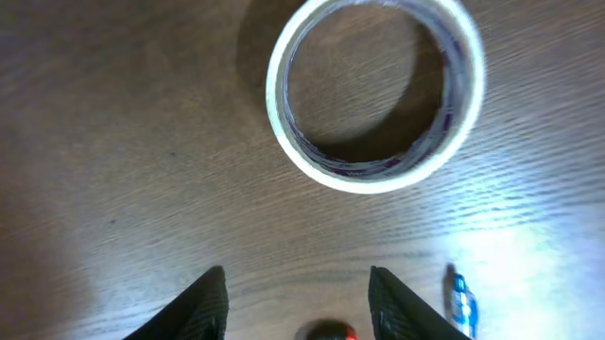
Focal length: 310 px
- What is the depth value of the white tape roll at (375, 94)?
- 0.152 metres.
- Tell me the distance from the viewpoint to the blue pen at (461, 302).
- 0.188 metres.
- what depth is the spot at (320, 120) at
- 0.158 metres.
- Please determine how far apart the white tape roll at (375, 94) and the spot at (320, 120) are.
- 0.030 metres.
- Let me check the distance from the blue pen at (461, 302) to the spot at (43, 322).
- 0.295 metres.
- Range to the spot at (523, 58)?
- 0.142 metres.
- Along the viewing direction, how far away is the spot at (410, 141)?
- 0.158 metres.
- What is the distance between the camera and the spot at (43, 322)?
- 0.227 metres.
